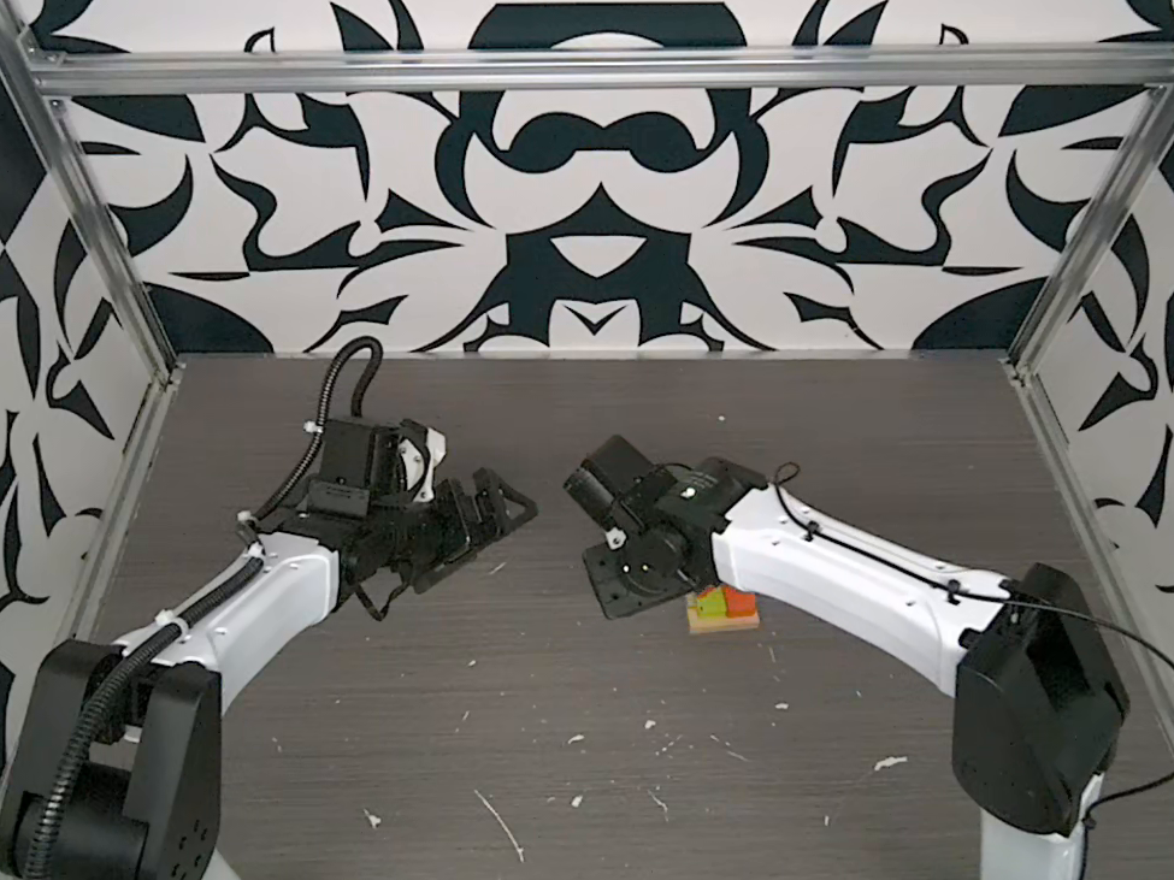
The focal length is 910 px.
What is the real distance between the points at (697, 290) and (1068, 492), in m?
0.531
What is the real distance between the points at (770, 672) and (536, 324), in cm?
56.1
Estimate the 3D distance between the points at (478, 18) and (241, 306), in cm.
50.6
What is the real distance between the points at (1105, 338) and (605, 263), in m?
0.625
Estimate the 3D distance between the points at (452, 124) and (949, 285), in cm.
66.8
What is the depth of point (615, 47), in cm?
95.1
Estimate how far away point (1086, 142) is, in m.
1.039
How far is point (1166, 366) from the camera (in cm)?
100.7
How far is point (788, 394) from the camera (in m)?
1.243
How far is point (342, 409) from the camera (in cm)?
123.6
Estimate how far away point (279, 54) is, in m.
0.959
